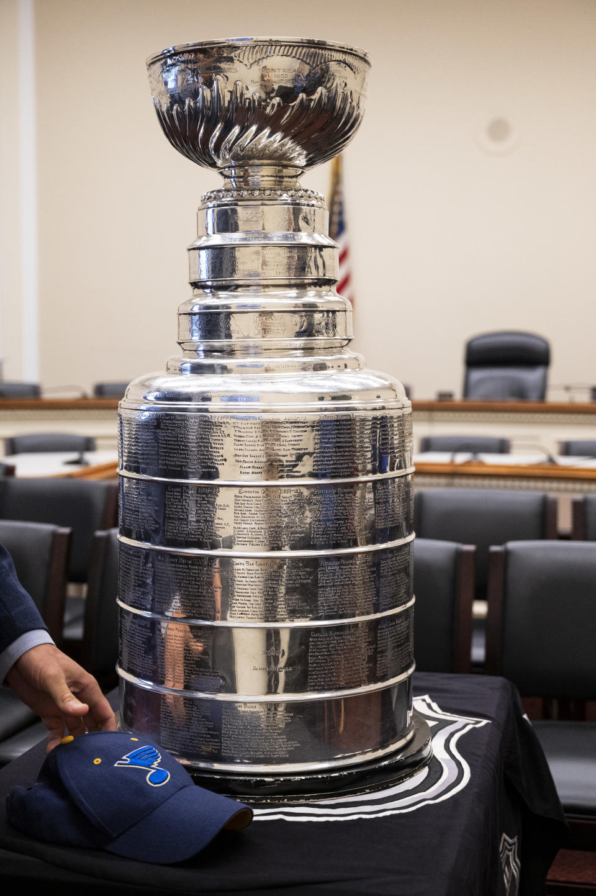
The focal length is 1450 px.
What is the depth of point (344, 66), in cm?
182.3
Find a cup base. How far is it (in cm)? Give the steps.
Position in the image: (326, 778)
Edge pixels: (195, 782), (430, 757)
Apparent span = √((430 - 195)² + (782 - 757)²) = 236 px
Real span ≈ 28.7 cm
Distance from the camera = focal length × real span / apparent span = 1450 × 28.7 / 236 = 176.3 cm
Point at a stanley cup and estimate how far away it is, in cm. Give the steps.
Position in the image: (269, 451)
Edge pixels: (258, 38), (274, 780)
Apparent span = √((274 - 258)² + (780 - 38)²) = 742 px
Real span ≈ 91.4 cm
Distance from the camera = focal length × real span / apparent span = 1450 × 91.4 / 742 = 178.6 cm
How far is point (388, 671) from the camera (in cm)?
183.6
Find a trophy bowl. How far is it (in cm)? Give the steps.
Position in the image: (260, 100)
Edge pixels: (154, 100), (364, 99)
Apparent span = √((364 - 154)² + (100 - 99)²) = 210 px
Real span ≈ 26.2 cm
Distance from the camera = focal length × real span / apparent span = 1450 × 26.2 / 210 = 180.9 cm
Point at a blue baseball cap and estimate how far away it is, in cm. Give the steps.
Position in the image: (121, 801)
Edge pixels: (15, 787), (252, 817)
Apparent span = √((252 - 15)² + (817 - 787)²) = 239 px
Real span ≈ 26.6 cm
Distance from the camera = focal length × real span / apparent span = 1450 × 26.6 / 239 = 161.4 cm
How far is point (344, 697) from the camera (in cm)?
178.5
